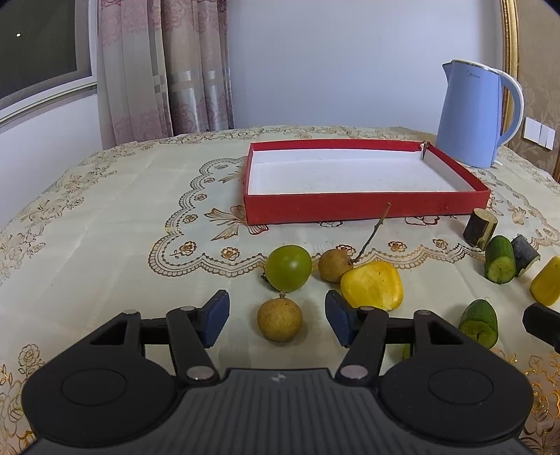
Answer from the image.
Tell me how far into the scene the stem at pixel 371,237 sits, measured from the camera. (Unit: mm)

Close to 241 millimetres.

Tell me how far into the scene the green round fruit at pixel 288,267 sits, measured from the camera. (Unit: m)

It's about 0.184 metres away.

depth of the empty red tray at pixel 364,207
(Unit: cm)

I'd estimate 25.9 centimetres.

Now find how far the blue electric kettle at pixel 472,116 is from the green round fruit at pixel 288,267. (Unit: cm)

Best guess: 52.5 centimetres.

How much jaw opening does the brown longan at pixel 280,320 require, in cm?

Something like 2.9 centimetres.

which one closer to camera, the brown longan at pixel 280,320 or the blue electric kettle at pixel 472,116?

The brown longan is in front.

